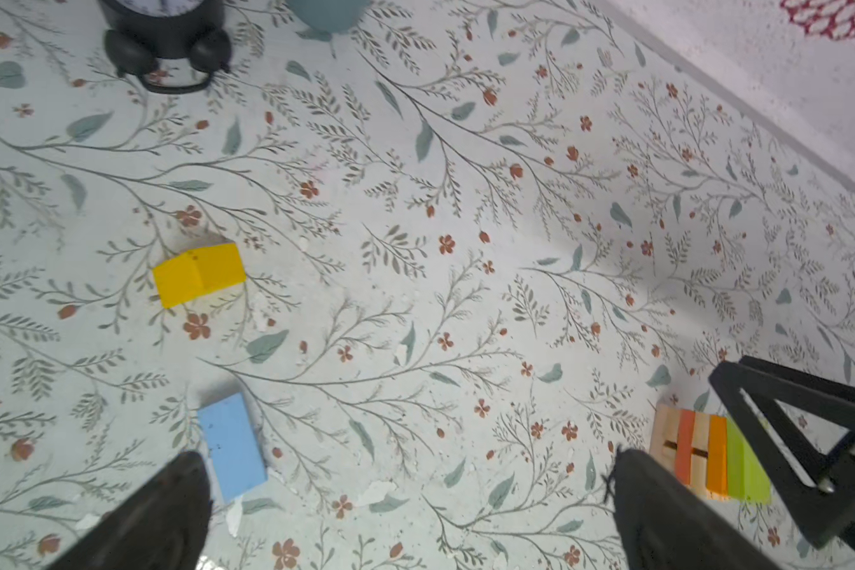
Query: L/R offset to the light blue block @ [233, 448] from the tips in centimeters?
Result: 12.2 cm to the left
Query: What is the separation between the fingertips and the yellow block @ [208, 268] in centimeters?
Result: 25.1 cm
Query: please estimate depth for the light blue block @ [233, 448]
[centimeters]
Result: 29.2 cm
